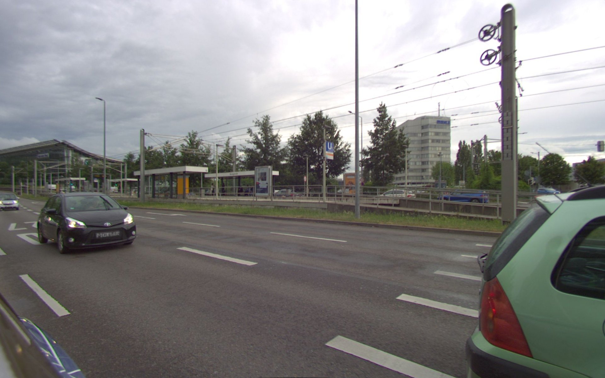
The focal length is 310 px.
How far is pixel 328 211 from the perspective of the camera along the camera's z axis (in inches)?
644

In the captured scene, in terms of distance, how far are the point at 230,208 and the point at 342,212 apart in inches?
318

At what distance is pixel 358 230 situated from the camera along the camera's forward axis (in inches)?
433

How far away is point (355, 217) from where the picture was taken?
1386 centimetres

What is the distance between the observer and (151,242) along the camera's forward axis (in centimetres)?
943

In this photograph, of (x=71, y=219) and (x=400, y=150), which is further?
(x=400, y=150)

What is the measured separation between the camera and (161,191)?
98.5ft

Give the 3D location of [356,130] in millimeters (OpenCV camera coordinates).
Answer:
(2481, -2394, 13385)

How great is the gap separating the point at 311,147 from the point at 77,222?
3746 centimetres

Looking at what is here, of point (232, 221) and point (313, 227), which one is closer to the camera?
point (313, 227)

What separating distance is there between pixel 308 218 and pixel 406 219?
14.1ft

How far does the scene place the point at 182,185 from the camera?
2694 centimetres

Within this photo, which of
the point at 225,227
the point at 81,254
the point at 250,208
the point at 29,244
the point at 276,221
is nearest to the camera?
the point at 81,254

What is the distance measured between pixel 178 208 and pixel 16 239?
12.7 meters

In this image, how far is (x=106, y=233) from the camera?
8.12 meters

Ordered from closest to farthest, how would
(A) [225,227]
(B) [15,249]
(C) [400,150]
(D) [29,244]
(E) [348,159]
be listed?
(B) [15,249]
(D) [29,244]
(A) [225,227]
(C) [400,150]
(E) [348,159]

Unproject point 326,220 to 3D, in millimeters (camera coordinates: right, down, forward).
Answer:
(1245, 1362, 13735)

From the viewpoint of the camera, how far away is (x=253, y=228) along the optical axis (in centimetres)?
1202

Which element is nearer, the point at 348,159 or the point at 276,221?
the point at 276,221

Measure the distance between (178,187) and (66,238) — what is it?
800 inches

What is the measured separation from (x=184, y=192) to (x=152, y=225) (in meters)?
12.8

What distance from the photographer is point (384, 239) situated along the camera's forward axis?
896 centimetres

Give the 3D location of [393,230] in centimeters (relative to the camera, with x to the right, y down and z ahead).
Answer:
(330, 143, 1090)
